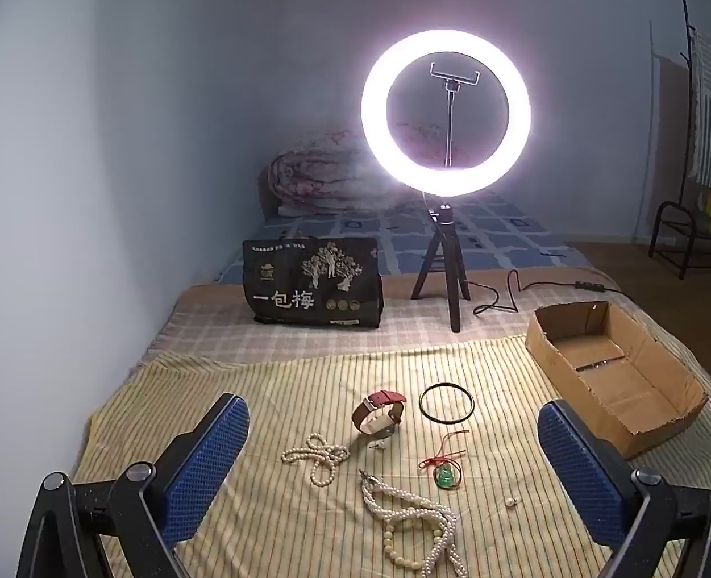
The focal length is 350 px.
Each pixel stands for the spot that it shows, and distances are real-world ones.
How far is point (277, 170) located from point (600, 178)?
1.78 meters

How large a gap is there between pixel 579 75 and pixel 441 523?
2.11 m

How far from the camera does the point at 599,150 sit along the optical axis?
1.55m

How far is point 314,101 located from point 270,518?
1617mm

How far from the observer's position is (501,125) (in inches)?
18.39

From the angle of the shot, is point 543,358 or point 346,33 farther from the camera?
point 346,33

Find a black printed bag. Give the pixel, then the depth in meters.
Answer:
[312,281], 0.570 meters

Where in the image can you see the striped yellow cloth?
(286, 566)

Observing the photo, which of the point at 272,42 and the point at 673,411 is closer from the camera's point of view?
the point at 673,411

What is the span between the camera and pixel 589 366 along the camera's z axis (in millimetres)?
417

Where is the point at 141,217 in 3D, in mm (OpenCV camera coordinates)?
(-398, -133, 553)

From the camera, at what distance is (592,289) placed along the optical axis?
631 millimetres

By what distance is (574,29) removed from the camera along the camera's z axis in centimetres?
122.8

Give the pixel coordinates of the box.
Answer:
(639, 429)

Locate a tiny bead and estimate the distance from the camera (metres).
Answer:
(511, 502), 0.271 metres

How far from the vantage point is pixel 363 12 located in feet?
4.15

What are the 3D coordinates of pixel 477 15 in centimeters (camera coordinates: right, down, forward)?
(56.0, -137.0, 126.7)

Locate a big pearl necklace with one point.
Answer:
(426, 535)

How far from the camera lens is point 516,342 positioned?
0.50 meters

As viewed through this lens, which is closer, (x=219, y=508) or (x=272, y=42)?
(x=219, y=508)

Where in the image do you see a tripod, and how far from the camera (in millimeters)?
[446, 242], 547 millimeters

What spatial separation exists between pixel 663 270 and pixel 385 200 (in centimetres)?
162.1

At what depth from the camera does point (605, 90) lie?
54.11 inches
